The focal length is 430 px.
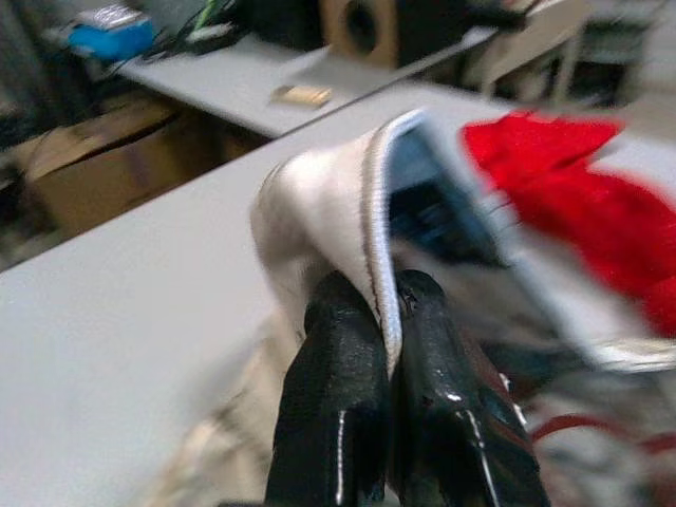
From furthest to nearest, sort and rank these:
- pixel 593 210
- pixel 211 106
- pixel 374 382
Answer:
pixel 211 106 → pixel 593 210 → pixel 374 382

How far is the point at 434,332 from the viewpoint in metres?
0.064

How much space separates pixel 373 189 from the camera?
70mm

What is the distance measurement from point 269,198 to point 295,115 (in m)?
0.733

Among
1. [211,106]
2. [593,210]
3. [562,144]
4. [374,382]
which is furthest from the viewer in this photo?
[211,106]

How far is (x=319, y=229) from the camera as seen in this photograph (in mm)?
77

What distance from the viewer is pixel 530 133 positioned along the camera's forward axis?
61.5 cm

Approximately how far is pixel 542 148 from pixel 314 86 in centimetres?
46.7

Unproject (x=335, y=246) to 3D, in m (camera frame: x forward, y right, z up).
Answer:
(0.073, -0.001, 0.001)

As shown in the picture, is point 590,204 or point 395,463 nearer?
point 395,463

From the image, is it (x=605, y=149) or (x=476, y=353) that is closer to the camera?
(x=476, y=353)

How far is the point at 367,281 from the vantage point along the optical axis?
69 millimetres

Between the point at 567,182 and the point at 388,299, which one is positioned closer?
the point at 388,299

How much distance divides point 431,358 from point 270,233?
0.176 feet

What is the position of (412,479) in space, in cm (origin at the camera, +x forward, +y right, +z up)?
(6.2, 1.0, -3.3)

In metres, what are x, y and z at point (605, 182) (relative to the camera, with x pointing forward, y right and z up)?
(0.436, 0.269, 0.071)

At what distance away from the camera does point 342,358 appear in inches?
2.41

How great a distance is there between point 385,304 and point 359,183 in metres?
0.021

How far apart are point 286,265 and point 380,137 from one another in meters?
0.043

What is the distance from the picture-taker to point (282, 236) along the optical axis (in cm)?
9.8

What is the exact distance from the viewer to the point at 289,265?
104 mm

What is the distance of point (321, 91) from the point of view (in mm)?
806

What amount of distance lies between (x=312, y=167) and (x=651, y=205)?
434mm
